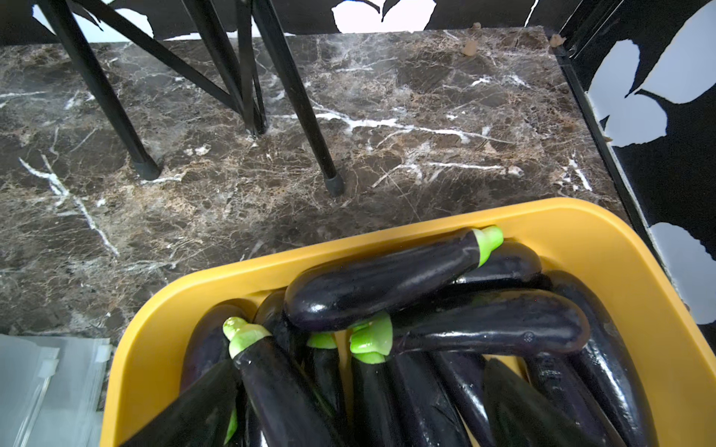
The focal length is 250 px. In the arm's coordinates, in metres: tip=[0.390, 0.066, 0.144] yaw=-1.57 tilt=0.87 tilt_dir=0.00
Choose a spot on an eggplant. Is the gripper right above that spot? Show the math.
Eggplant: at (339, 292)
Spot straight below the gripper: (354, 359)
Gap right in the picture ≈ -0.010 m
Gap up in the picture ≈ 0.039 m
Picture right, in the arm's axes = (cos(yaw), sin(yaw)) = (cos(-1.57), sin(-1.57)) = (0.001, -1.000)
Picture up, in the arm's axes = (-sin(yaw), cos(yaw)) = (1.000, 0.001)
Move = gap right * picture right + gap up * picture up = -0.010 * (0.001, -1.000) + 0.039 * (1.000, 0.001) = (0.039, 0.010) m
Goal = tip + move = (0.390, 0.066) + (0.039, 0.010) = (0.429, 0.076) m
Length of the move = sqrt(0.039^2 + 0.010^2) = 0.040 m
Lined up (within 0.02 m)? 0.040 >= 0.02, so no
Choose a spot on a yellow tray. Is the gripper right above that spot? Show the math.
Yellow tray: at (583, 241)
Spot straight below the gripper: (354, 359)
Gap right in the picture ≈ 0.182 m
Gap up in the picture ≈ 0.083 m
Picture right, in the arm's axes = (cos(yaw), sin(yaw)) = (cos(-1.57), sin(-1.57)) = (0.001, -1.000)
Picture up, in the arm's axes = (-sin(yaw), cos(yaw)) = (1.000, 0.001)
Move = gap right * picture right + gap up * picture up = 0.182 * (0.001, -1.000) + 0.083 * (1.000, 0.001) = (0.083, -0.182) m
Goal = tip + move = (0.390, 0.066) + (0.083, -0.182) = (0.473, -0.116) m
Length of the move = sqrt(0.083^2 + (-0.182)^2) = 0.200 m
Lined up (within 0.02 m)? 0.200 >= 0.02, so no
